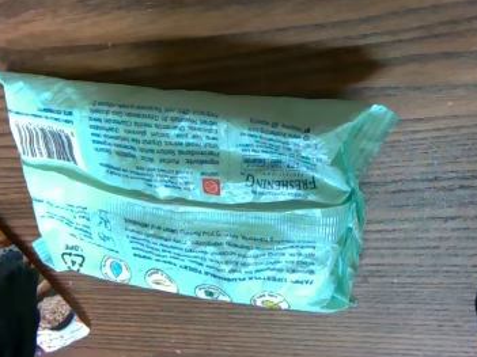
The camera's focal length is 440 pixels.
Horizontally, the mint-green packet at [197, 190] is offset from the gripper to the left.
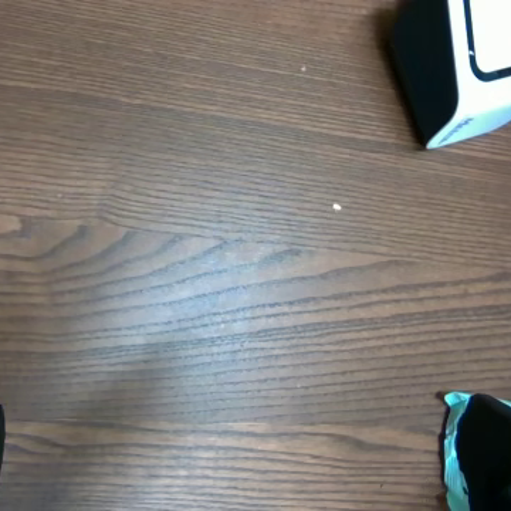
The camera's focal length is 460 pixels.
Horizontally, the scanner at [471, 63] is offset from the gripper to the right.
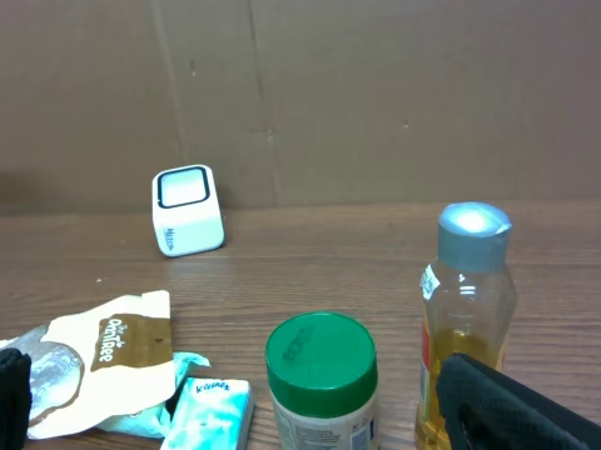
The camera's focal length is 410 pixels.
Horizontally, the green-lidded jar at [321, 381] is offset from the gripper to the right.
